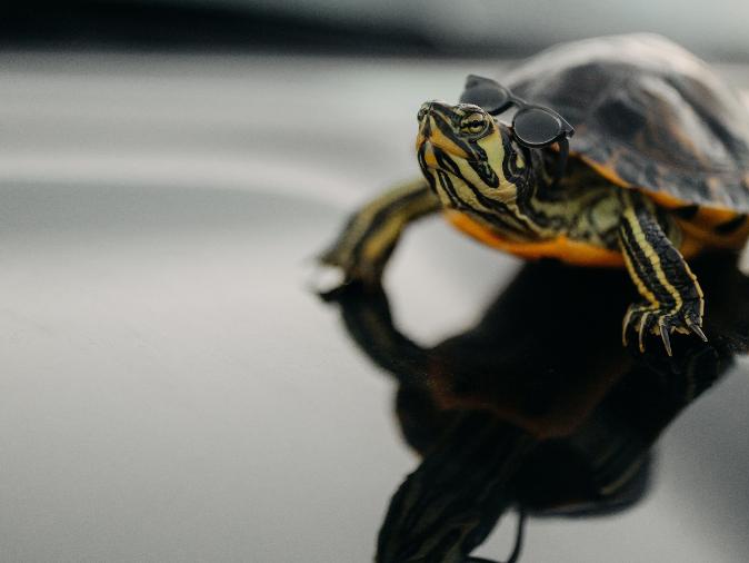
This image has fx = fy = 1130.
Operator: How big is the sunglasses at x=523, y=119 along its longest side?
Robot: 0.045 metres.
